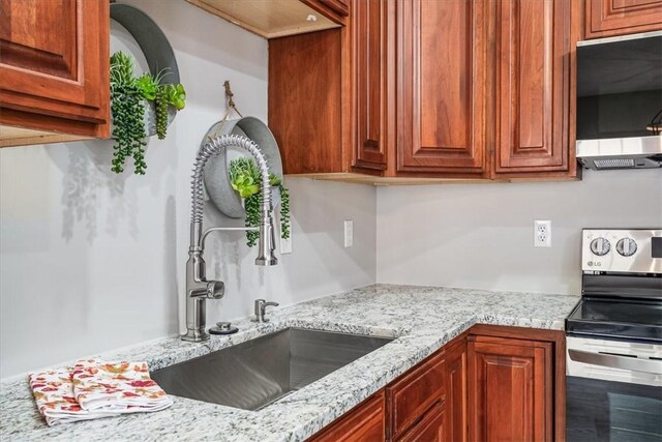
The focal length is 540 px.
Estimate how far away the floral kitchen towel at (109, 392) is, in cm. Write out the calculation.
Endpoints: (33, 398), (156, 382)
Actual span ≈ 23.0 cm
Span in the image = √((156 - 33)² + (398 - 382)²) = 124 px
Depth = focal length · actual span / span in the image = 540 · 23.0 / 124 = 100.2 cm
